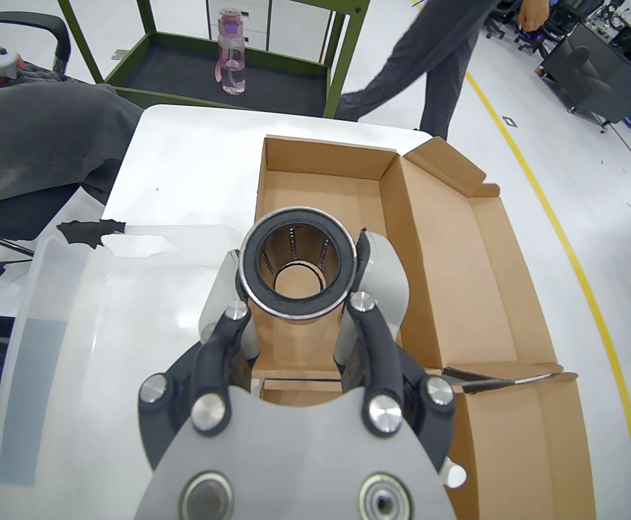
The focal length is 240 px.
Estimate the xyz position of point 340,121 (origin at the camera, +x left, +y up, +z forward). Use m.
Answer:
(-0.064, 0.268, 0.481)

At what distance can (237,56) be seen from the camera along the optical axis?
2.206ft

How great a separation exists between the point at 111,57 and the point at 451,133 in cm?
223.8

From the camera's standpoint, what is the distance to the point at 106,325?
0.28 meters

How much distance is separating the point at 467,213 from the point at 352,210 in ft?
0.75

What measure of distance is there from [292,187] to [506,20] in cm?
454.8

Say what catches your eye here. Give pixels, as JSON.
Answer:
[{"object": "cylindrical bearing", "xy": [298, 218]}]

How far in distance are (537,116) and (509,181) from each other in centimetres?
121.0

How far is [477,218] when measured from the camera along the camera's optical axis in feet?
1.46

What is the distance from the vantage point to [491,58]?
2320 millimetres

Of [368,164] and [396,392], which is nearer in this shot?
[396,392]

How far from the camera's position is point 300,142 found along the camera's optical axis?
0.35 meters

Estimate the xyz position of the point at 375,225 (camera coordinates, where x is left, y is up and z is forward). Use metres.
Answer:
(-0.109, 0.042, 0.389)

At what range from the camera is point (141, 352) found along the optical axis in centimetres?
27.4

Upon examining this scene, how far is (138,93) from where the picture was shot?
0.61m

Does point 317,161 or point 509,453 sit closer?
point 509,453

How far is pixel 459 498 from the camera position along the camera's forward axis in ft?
0.71

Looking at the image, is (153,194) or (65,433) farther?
(153,194)
